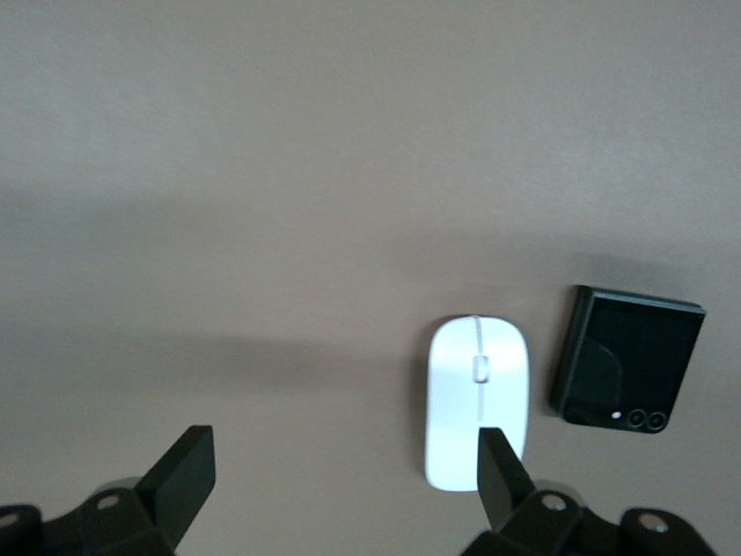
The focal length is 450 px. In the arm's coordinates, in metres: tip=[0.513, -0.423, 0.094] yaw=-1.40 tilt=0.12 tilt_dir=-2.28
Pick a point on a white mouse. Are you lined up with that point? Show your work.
White mouse: at (477, 373)
Going straight down, the gripper lands at: (343, 359)
Gap right in the picture ≈ 0.072 m
Gap up in the picture ≈ -0.002 m
Picture right, in the arm's axes = (cos(yaw), sin(yaw)) = (cos(-1.40), sin(-1.40)) = (0.170, -0.985)
Picture up, in the arm's axes = (-sin(yaw), cos(yaw)) = (0.985, 0.170)
Move = gap right × picture right + gap up × picture up = 0.072 × (0.170, -0.985) + (-0.002) × (0.985, 0.170) = (0.010, -0.071) m
New position = tip + move = (0.513, -0.423) + (0.010, -0.071) = (0.523, -0.494) m
Distance to move = √(0.010² + (-0.071)²) = 0.072 m
Lined up (within 0.02 m)? 0.072 ≥ 0.02, so no
